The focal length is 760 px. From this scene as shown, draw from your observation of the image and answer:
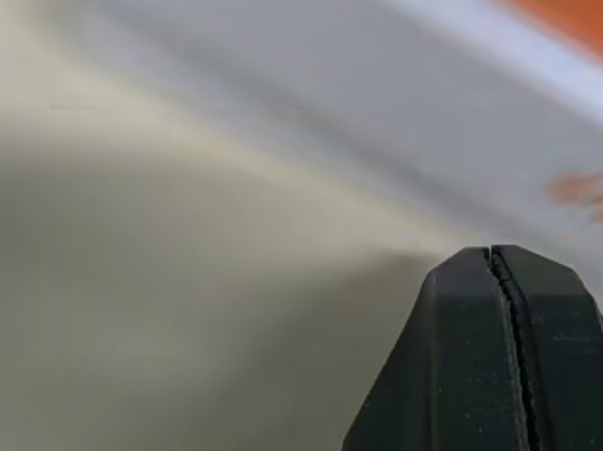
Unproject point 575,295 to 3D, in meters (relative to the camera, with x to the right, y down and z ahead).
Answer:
(0.027, 0.007, 0.072)

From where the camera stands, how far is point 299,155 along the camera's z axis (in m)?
0.118

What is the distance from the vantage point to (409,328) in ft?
0.253

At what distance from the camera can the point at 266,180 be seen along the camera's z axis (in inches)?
4.71

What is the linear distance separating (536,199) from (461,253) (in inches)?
0.78

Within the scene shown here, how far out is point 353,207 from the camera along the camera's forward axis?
0.391 ft

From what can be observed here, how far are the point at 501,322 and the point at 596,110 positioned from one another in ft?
0.101

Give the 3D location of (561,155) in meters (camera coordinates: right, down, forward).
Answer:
(0.032, -0.009, 0.091)

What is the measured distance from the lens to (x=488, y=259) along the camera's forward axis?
0.083 meters

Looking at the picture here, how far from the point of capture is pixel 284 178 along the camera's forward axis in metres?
0.120

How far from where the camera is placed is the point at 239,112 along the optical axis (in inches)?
4.51

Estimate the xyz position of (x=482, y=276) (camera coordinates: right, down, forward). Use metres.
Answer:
(0.019, 0.005, 0.078)

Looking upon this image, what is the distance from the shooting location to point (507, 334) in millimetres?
68

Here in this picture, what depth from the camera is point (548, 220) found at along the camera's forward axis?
100 mm
